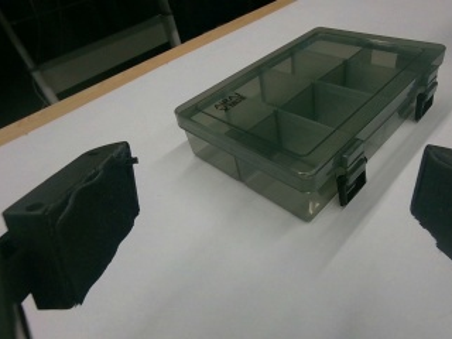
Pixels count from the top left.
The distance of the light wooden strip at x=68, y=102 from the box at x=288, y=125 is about 14.6 inches.
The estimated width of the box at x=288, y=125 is 8.3 inches.
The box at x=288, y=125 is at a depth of 8.7 inches.
